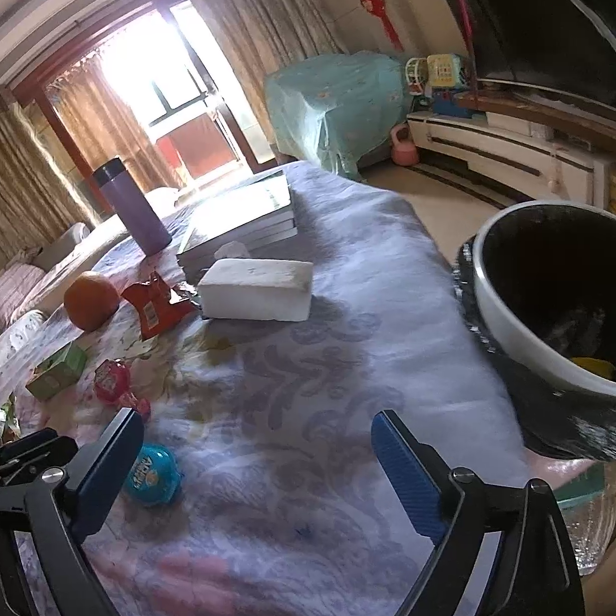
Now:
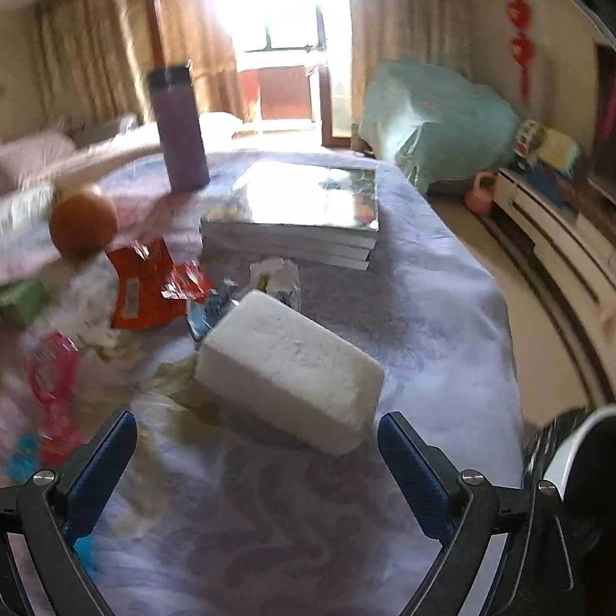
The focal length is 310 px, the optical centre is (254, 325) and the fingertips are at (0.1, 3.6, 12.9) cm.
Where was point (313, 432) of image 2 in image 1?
[282, 310]
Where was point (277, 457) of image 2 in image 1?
[271, 340]
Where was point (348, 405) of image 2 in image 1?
[289, 280]
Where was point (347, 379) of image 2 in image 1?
[286, 272]
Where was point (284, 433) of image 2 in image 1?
[268, 323]
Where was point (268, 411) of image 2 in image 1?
[250, 312]
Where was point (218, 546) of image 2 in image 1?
[256, 409]
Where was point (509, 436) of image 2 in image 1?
[423, 260]
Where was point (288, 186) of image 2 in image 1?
[224, 209]
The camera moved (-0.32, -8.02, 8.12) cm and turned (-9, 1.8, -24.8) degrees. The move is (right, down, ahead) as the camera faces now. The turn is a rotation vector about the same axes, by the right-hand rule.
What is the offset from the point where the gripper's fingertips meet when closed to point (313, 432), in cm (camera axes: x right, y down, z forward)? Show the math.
Match in image 1: (282, 310)
Lens distortion: small
With the camera's turn undone = (282, 310) rotated by (9, -1.8, 24.8) degrees = (287, 273)
Shift in y = 273 - 432 = -159 px
Pixels from centre = 273 - 325 = -52 px
Depth = (focal length × move down - pixels from centre × move ahead) / shift = (310 × (-8.02) - (-52) × 8.12) / (-159) = (-2486.2 - (-422.24)) / (-159) = -2063.96 / (-159) = 13.0 cm
Right of the camera ≈ 2.6 cm
Down from the camera ≈ 4.8 cm
From the fingertips = (right, down, depth) - fingertips = (2.6, 4.8, 13.0) - (0.1, 3.6, 12.9) = (2.5, 1.2, 0.1) cm
Between the fingers? maybe
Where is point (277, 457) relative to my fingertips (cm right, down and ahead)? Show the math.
Match in image 1: (271, 340)
Lens distortion: small
With the camera's turn undone = (271, 340) rotated by (9, -1.8, 24.8) degrees = (264, 296)
Shift in y = 296 - 457 = -161 px
Pixels from centre = 296 - 325 = -29 px
Depth = (focal length × move down - pixels from centre × move ahead) / shift = (310 × (-8.02) - (-29) × 8.12) / (-161) = (-2486.2 - (-235.48)) / (-161) = -2250.72 / (-161) = 14.0 cm
Right of the camera ≈ 1.1 cm
Down from the camera ≈ 6.4 cm
From the fingertips = (right, down, depth) - fingertips = (1.1, 6.4, 14.0) - (0.1, 3.6, 12.9) = (1.0, 2.8, 1.1) cm
Between the fingers? no
